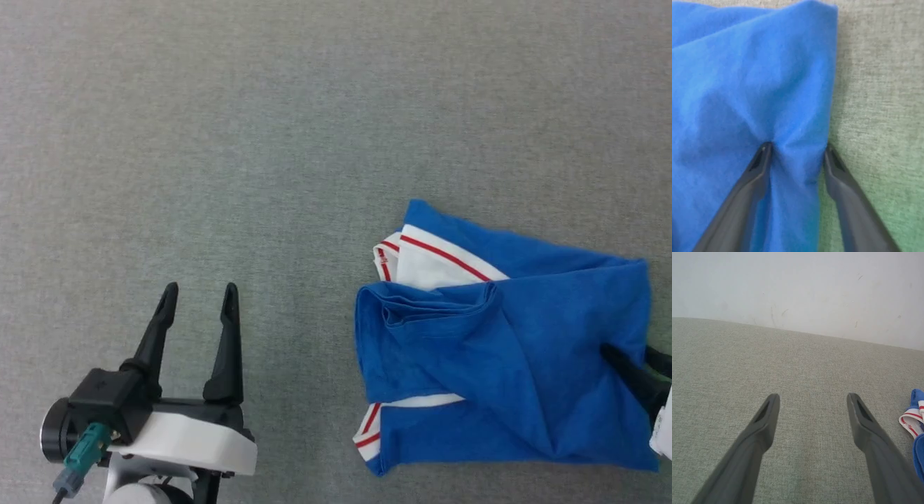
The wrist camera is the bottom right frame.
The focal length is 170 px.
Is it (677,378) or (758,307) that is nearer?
(677,378)

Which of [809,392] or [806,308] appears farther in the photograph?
[806,308]

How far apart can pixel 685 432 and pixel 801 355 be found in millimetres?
199

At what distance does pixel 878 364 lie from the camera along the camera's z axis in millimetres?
318

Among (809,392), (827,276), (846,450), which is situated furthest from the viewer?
(827,276)

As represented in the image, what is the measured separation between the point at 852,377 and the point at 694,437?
0.716 feet

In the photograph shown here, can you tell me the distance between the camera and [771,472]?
16.8 centimetres

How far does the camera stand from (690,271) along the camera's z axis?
498mm

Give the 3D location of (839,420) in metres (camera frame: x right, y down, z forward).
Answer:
(0.050, 0.052, 0.209)

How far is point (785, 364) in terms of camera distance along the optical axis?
0.956 feet

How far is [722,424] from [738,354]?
5.55 inches

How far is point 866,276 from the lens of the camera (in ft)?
1.465

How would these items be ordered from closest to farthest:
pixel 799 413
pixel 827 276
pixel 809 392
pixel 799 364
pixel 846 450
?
pixel 846 450 → pixel 799 413 → pixel 809 392 → pixel 799 364 → pixel 827 276

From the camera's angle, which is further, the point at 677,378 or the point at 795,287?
the point at 795,287

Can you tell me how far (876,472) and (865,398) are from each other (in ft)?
0.614

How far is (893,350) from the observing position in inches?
15.37

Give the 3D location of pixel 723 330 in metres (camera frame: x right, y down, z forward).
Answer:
(-0.160, -0.102, 0.392)

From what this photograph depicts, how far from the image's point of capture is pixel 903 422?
0.204m

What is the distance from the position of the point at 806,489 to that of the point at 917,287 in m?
0.563

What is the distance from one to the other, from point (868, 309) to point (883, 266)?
4.68 inches

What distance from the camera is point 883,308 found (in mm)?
494

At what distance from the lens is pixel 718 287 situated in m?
0.519

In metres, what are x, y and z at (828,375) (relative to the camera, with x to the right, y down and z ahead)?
(0.048, -0.004, 0.274)
